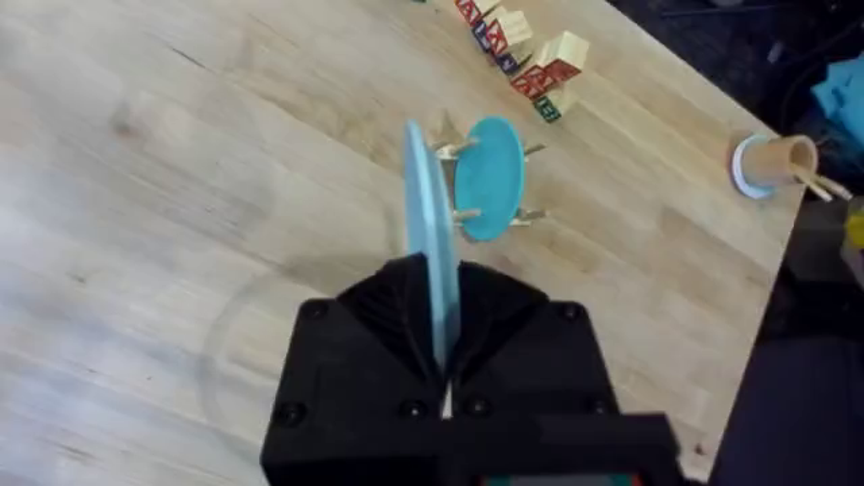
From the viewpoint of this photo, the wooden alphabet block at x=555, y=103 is 52.6 cm away.
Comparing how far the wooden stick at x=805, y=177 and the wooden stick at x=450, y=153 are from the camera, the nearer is the wooden stick at x=450, y=153.
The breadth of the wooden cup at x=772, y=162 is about 5.4 cm.
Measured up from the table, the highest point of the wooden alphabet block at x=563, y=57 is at 9.1 cm.
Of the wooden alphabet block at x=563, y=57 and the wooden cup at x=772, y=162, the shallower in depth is the wooden alphabet block.
